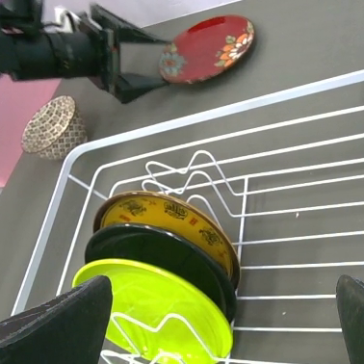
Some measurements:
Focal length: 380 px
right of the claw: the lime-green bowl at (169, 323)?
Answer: Nope
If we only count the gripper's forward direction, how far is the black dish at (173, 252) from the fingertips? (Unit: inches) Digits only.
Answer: 4.2
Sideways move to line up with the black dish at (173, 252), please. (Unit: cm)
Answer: 4.5 left
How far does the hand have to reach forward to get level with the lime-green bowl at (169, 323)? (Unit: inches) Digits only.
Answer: 2.8
